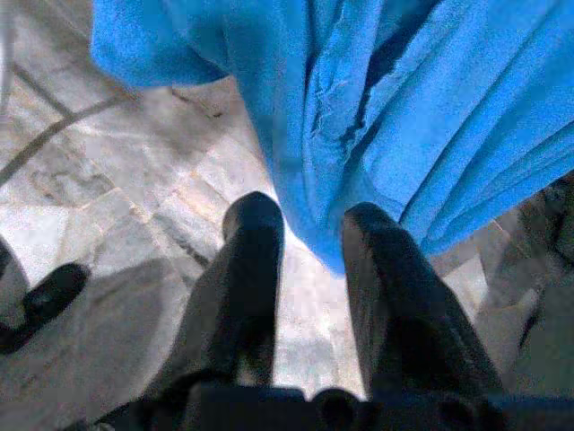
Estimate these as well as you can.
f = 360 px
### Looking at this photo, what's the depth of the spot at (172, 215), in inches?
31.6 inches

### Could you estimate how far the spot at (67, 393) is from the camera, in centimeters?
64.8 centimeters

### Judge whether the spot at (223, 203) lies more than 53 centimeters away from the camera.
yes

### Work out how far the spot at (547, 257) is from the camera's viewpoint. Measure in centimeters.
106.0 centimeters

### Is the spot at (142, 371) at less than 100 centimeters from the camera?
yes

